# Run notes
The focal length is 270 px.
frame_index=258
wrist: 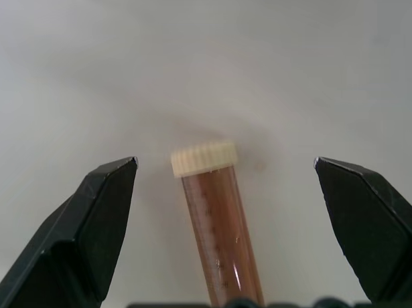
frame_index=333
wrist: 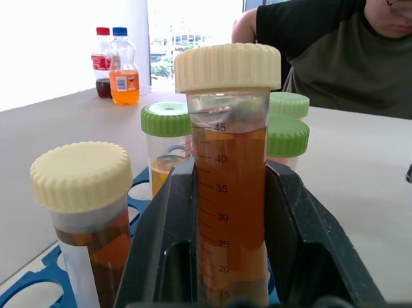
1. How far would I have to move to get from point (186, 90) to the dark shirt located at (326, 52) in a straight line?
about 81.9 cm
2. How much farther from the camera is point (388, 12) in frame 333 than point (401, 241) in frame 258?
55.4 cm
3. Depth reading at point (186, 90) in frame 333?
about 7.9 cm
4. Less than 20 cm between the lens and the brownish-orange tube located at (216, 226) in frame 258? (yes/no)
yes
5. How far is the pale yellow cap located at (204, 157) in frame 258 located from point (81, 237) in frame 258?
about 7.0 cm
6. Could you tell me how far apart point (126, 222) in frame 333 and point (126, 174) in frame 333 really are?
about 2.5 cm
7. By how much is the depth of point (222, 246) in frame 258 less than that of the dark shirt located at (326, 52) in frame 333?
63.9 cm
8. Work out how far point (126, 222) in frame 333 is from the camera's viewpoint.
about 11.6 cm
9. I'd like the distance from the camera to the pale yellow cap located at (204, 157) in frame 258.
about 12.2 cm
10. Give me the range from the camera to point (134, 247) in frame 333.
about 6.0 cm
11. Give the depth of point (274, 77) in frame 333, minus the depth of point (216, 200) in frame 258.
-4.7 cm
